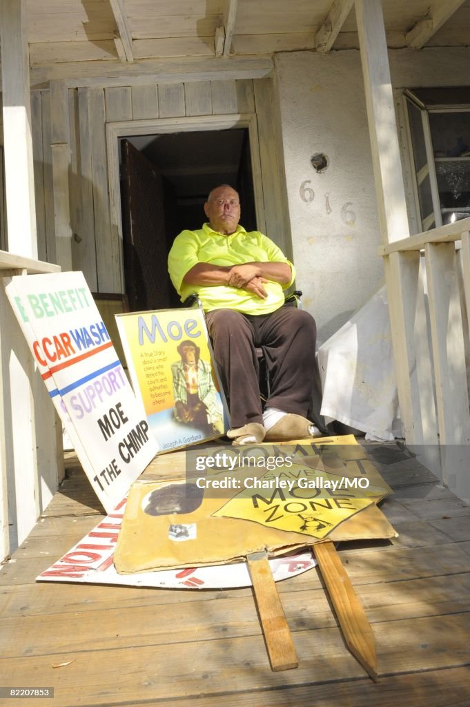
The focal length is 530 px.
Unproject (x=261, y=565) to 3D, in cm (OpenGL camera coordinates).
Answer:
(7, -53, -133)

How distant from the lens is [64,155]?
3689 mm

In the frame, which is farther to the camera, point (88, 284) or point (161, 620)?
point (88, 284)

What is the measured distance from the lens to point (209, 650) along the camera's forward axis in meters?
1.05

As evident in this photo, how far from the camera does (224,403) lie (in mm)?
2664

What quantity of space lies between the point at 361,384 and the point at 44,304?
148 cm

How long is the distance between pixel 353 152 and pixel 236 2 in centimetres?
117

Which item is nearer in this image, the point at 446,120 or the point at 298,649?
the point at 298,649

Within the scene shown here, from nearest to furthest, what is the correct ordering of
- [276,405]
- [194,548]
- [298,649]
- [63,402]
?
[298,649] → [194,548] → [63,402] → [276,405]

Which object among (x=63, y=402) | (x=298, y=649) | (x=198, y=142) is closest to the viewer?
(x=298, y=649)

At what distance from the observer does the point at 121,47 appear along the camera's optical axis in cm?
339

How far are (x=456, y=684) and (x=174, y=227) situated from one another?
5.76 meters

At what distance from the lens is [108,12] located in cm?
306

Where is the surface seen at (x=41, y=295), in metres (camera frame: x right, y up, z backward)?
(-0.68, 0.20, -1.86)

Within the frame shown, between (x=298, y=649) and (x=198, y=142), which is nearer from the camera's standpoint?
(x=298, y=649)

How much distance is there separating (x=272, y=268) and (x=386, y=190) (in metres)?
0.80

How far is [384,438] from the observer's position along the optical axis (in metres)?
2.43

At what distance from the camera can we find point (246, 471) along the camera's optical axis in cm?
198

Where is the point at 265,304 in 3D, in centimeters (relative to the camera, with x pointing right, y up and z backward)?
(16, 26, -284)

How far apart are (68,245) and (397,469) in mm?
2658

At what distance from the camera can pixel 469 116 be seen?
3746 mm

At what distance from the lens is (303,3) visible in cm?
309

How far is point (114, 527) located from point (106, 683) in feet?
2.23
